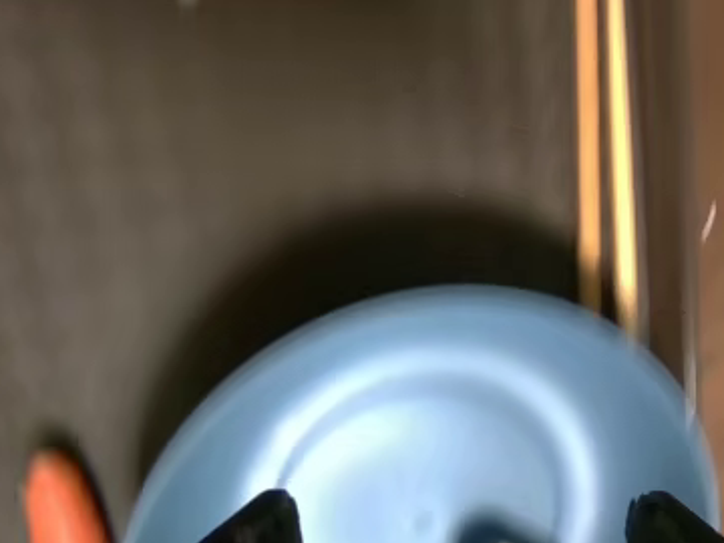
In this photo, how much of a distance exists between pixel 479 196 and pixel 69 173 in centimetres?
13.5

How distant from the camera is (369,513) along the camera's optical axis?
248mm

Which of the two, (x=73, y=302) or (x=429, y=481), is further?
(x=429, y=481)

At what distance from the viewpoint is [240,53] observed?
223 mm

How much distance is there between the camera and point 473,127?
234mm

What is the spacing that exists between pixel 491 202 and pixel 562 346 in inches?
2.35

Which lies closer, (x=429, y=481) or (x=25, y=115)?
(x=25, y=115)

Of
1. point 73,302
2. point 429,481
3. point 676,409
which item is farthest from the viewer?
point 429,481

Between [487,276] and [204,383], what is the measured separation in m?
0.11

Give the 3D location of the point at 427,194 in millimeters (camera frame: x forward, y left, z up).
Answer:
(236, -24, 28)

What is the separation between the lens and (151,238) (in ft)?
0.75

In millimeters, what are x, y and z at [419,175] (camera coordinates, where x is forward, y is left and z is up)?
(235, -21, 34)

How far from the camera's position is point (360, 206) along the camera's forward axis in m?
0.23

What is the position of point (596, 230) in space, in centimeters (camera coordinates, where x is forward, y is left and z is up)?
(24.2, -9.0, 1.6)

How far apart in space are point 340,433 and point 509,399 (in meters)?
0.07

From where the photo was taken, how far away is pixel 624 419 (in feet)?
0.74

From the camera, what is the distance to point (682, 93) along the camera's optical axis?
0.786 feet

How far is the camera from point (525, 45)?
0.23 meters

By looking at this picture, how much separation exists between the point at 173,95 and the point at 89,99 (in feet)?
0.08

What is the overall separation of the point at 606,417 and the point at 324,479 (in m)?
0.11

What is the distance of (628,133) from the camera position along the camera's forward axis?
23.7 cm

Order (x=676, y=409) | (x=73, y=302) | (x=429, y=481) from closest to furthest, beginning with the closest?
(x=676, y=409) → (x=73, y=302) → (x=429, y=481)

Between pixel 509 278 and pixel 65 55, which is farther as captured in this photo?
pixel 509 278
